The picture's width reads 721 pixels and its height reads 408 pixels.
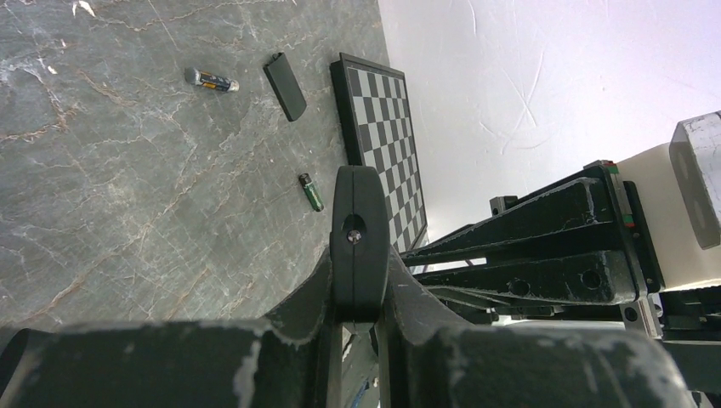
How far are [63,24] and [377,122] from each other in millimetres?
395

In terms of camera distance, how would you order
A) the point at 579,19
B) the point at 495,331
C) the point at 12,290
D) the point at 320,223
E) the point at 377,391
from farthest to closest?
the point at 579,19
the point at 377,391
the point at 320,223
the point at 12,290
the point at 495,331

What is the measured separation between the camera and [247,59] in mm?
302

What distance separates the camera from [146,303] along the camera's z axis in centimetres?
19.9

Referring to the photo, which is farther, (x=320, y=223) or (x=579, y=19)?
(x=579, y=19)

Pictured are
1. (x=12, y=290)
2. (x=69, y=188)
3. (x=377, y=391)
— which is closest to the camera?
(x=12, y=290)

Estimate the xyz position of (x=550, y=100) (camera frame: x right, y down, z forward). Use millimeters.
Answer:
(340, -193, 675)

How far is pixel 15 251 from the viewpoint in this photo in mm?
149

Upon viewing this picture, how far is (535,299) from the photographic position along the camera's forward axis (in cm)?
18.6

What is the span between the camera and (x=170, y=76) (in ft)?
0.753

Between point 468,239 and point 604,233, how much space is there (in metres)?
0.062

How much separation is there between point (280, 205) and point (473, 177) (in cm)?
52.7

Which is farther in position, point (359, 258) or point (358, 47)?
point (358, 47)

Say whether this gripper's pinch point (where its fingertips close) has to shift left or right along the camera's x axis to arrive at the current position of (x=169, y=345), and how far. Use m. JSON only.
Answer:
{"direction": "left", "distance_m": 0.016}

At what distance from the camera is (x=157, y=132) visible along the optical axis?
0.217 m

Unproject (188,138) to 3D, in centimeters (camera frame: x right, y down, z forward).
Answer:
(-11.6, -4.4, 23.8)

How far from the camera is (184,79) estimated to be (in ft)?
0.783

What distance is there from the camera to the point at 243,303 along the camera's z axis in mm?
269

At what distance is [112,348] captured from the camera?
1.29 inches

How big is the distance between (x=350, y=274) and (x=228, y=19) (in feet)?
0.901

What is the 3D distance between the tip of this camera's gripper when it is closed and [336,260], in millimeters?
60

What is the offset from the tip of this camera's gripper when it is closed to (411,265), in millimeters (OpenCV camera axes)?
(27, 15, 55)

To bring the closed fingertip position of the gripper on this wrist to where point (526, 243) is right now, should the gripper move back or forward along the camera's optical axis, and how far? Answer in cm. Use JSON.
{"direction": "forward", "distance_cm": 3.1}

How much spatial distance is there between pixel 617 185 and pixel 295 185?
0.262 m

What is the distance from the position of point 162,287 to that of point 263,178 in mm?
124

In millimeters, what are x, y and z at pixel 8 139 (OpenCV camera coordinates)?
(-148, -27, 151)

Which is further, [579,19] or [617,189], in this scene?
[579,19]
